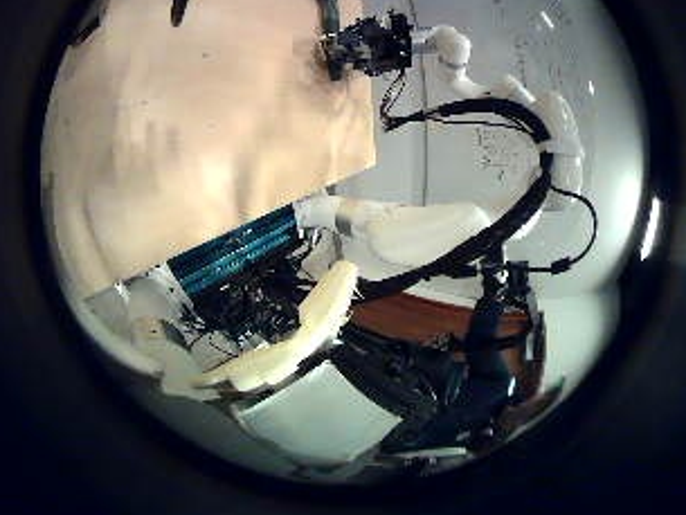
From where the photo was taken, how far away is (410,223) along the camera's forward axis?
26.3 cm

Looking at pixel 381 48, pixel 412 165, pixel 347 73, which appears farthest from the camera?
pixel 412 165

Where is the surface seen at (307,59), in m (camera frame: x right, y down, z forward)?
(-0.095, -0.426, 0.199)

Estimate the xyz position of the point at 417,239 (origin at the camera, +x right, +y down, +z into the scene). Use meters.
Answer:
(0.113, -0.021, 0.255)

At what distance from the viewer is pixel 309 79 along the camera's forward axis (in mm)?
237

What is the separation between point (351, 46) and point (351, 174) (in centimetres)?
40.2

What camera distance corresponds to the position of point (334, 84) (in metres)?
0.295

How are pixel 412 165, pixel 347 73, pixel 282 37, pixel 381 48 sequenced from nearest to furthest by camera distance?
pixel 282 37, pixel 381 48, pixel 347 73, pixel 412 165

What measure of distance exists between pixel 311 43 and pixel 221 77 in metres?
0.264

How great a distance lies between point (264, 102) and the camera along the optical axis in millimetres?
204

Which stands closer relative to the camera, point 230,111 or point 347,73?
point 230,111

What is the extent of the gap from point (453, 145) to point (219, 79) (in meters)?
1.164

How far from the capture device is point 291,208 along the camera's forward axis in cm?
43.5

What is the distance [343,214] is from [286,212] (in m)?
0.157

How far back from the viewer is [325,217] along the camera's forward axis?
1.386 ft

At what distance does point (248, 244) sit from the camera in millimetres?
385

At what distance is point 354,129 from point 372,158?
193 millimetres

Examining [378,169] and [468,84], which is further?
[378,169]

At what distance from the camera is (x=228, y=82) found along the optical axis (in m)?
0.137

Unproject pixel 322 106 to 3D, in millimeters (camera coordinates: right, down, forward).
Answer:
(-58, -366, 310)

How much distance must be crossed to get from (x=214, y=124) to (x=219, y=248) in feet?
0.846

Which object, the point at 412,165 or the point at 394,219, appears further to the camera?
the point at 412,165

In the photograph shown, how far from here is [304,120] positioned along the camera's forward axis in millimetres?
292
